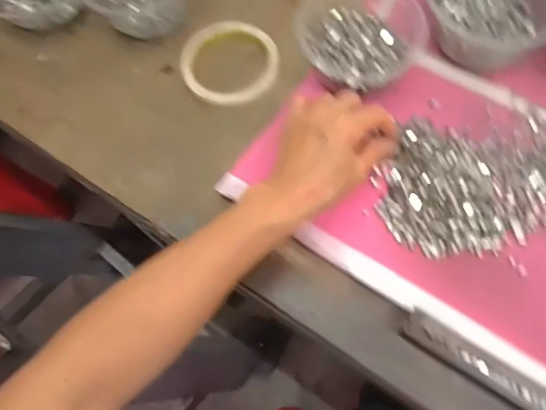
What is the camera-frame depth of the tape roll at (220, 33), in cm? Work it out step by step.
Edges: (178, 64), (280, 63)
Real size across the view ≈ 10.6 cm
Size in the image = √((280 − 178)² + (64 − 63)²) = 102 px
Focal length ≈ 500 px
Depth = focal length × real size ÷ size in the image = 500 × 10.6 ÷ 102 = 52.0 cm
